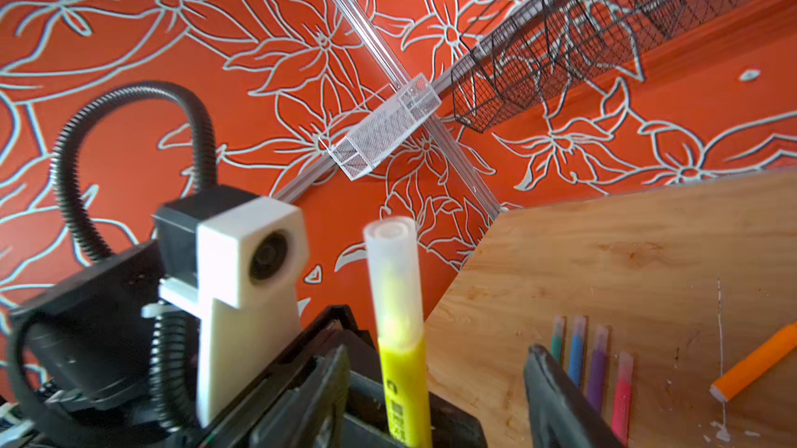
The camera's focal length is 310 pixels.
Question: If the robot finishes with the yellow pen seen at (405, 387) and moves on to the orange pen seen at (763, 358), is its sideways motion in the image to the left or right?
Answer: right

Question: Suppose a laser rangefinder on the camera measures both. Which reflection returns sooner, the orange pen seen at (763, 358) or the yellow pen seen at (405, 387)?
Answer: the yellow pen

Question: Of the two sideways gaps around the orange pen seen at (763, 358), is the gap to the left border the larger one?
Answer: yes

